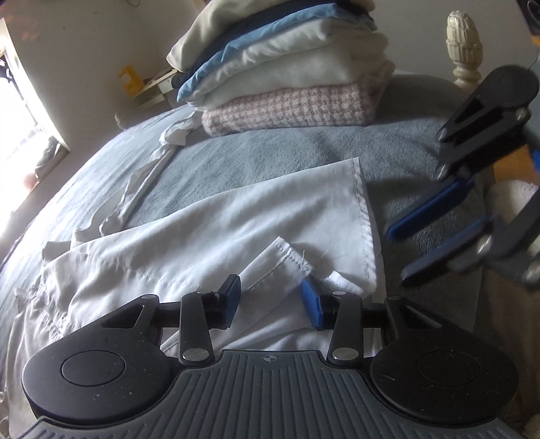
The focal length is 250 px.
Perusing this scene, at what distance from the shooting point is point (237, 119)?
373 mm

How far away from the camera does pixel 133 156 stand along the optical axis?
60.0 cm

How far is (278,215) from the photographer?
0.204 metres

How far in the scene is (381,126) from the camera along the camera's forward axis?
0.266 metres

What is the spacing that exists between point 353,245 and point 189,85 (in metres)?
0.318

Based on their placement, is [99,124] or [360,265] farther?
[99,124]

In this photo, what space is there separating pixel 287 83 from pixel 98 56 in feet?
7.390

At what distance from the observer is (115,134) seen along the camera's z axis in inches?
69.62

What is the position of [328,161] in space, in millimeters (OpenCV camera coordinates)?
(58, -61, 244)

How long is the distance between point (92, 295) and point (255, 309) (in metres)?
0.204

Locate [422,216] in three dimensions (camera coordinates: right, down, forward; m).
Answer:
(0.080, -0.003, 0.117)

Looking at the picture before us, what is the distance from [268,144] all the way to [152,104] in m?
1.914

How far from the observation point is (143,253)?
0.751 ft

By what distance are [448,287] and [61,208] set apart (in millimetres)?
1011

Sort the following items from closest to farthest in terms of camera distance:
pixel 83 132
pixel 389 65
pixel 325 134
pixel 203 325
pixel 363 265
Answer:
1. pixel 203 325
2. pixel 363 265
3. pixel 325 134
4. pixel 389 65
5. pixel 83 132

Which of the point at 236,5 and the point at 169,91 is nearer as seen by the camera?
the point at 236,5

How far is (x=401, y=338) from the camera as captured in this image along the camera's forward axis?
0.064 meters

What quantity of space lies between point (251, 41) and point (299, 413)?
0.310m

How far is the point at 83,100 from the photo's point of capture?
148.0 centimetres

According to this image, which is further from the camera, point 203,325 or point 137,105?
point 137,105

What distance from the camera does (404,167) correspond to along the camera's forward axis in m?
0.205

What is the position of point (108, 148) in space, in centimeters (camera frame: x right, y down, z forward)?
(-80.3, -36.6, 103.1)

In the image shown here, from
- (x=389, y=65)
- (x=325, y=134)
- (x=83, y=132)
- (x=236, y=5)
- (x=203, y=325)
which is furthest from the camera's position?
(x=83, y=132)
